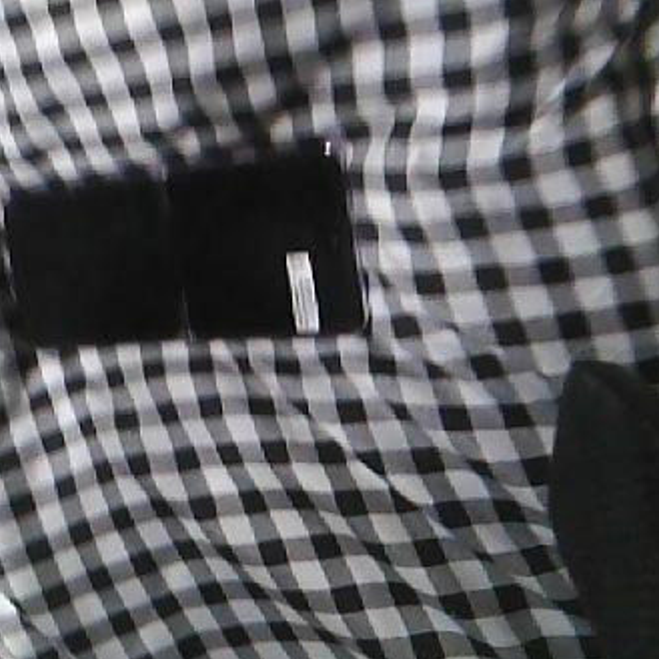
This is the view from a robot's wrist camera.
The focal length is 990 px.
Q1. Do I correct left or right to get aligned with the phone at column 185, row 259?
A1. Left.

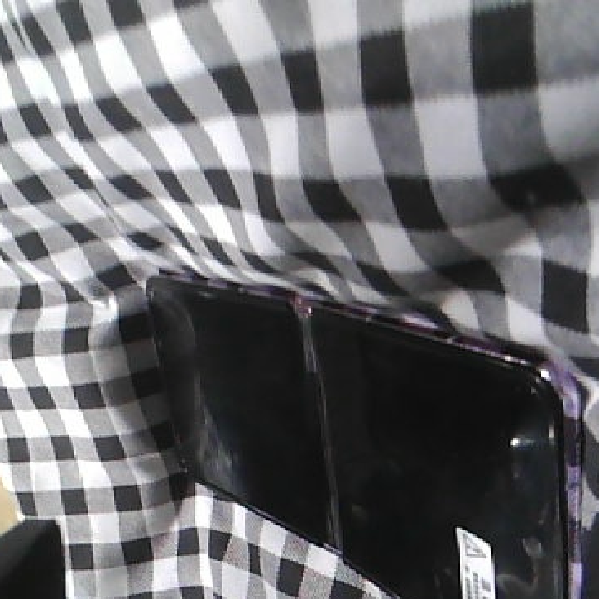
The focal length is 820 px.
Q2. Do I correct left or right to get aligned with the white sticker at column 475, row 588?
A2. Right.

